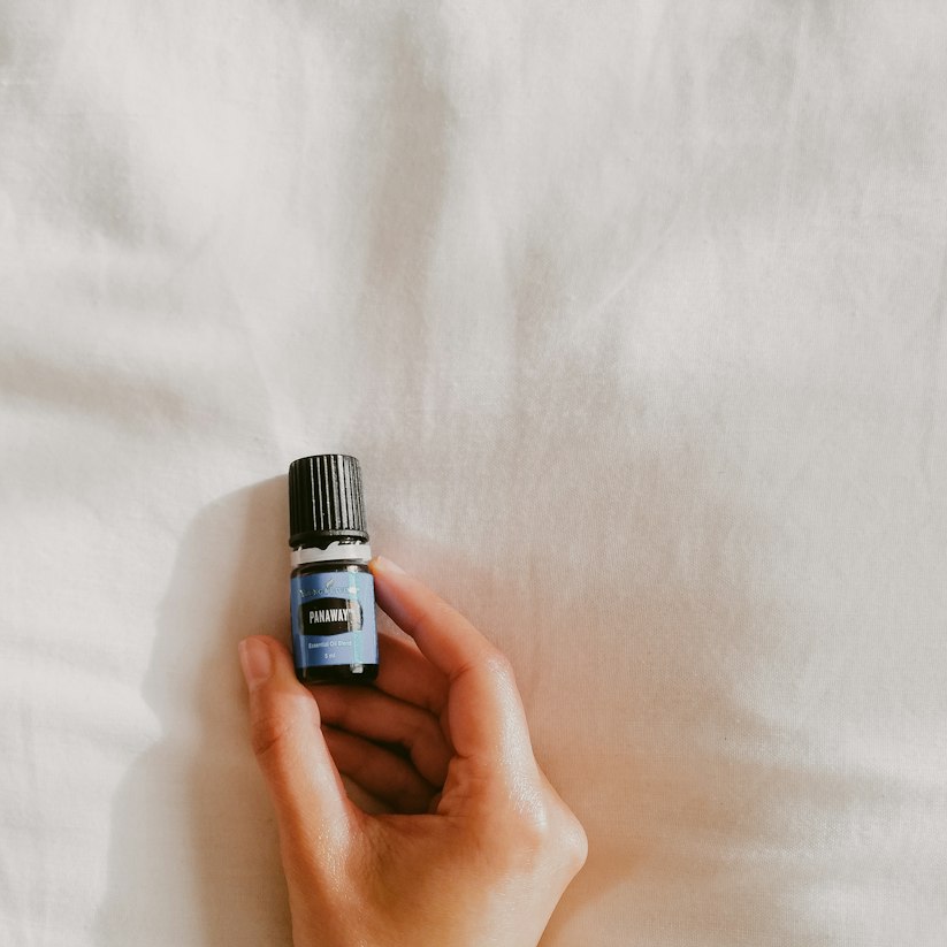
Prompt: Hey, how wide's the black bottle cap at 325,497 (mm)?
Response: 19 millimetres

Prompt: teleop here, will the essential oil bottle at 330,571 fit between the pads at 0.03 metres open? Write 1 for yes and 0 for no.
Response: 1

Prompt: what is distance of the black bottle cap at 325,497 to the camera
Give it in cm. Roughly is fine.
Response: 41 centimetres

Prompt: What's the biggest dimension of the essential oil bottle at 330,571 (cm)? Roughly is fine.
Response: 6 centimetres

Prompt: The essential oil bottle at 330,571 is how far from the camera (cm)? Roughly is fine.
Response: 41 centimetres

